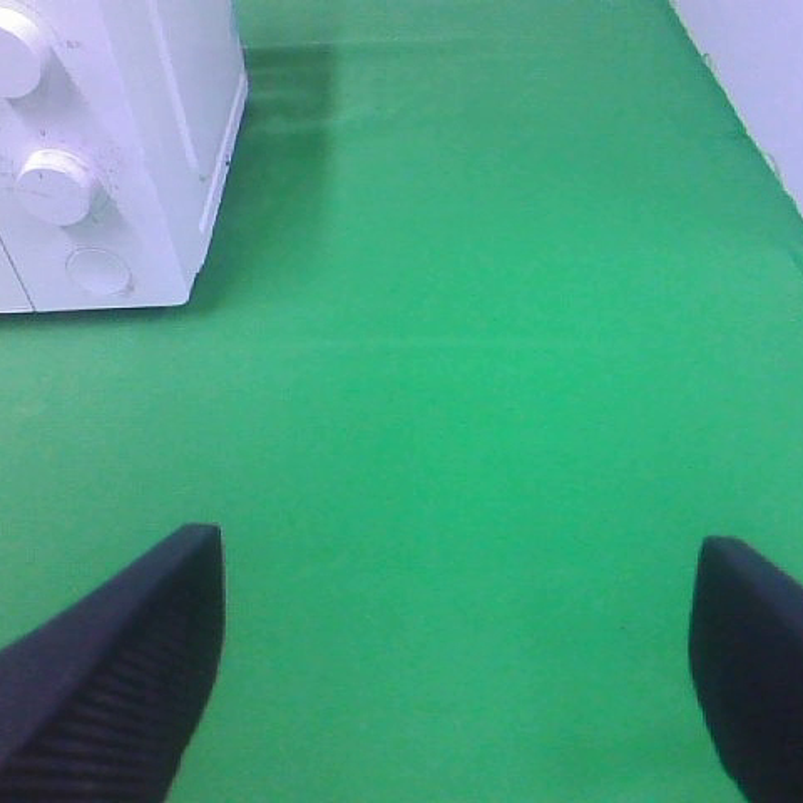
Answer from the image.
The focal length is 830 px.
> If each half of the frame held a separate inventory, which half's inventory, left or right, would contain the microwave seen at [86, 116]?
left
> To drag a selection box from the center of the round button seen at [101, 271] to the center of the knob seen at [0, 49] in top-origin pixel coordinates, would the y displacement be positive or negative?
negative
